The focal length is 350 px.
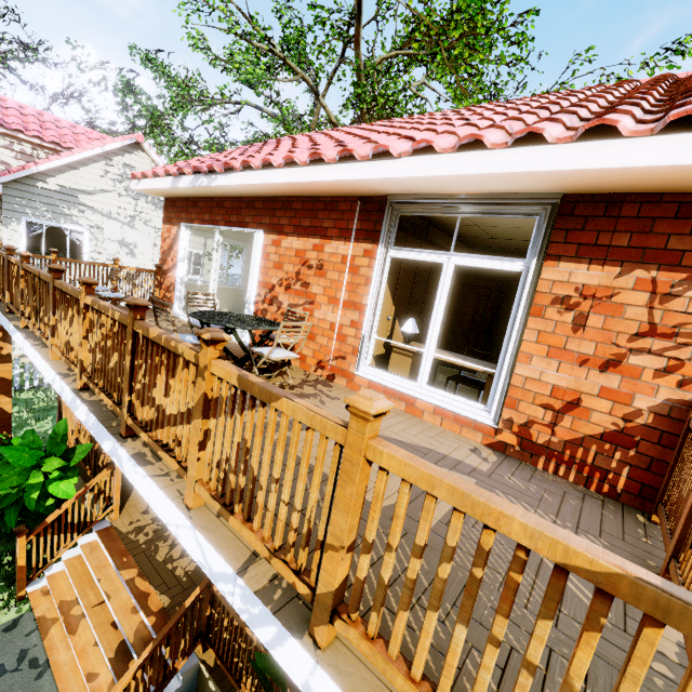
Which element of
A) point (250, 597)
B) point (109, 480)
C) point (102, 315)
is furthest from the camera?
point (109, 480)

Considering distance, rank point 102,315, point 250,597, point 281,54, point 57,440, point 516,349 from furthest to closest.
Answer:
1. point 281,54
2. point 57,440
3. point 516,349
4. point 102,315
5. point 250,597

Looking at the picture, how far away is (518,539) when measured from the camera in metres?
0.97

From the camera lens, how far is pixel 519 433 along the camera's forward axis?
3.66m

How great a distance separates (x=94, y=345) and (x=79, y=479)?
17.1ft

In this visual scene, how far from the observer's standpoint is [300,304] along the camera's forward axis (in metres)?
5.63

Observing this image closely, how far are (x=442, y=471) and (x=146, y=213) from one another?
18.0m

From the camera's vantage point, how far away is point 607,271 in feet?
10.4

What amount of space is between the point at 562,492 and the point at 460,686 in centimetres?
231

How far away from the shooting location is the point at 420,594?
5.91 ft

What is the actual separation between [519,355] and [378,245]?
2230mm

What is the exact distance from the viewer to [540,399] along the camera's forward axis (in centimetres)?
353

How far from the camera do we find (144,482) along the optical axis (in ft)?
7.80

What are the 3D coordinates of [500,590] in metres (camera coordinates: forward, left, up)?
(1.92, -0.85, -1.36)

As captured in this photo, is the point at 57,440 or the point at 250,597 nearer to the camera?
the point at 250,597

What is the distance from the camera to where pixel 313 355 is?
5488 millimetres

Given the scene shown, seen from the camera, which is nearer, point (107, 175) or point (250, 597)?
point (250, 597)

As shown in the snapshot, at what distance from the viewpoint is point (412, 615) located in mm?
1673

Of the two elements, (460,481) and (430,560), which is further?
(430,560)

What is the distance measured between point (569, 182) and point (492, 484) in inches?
108

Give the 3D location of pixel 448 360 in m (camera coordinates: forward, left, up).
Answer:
(4.28, -1.26, -0.18)

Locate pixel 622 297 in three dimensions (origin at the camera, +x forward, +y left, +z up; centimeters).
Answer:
(310, -247, 43)

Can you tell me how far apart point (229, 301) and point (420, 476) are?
1011cm
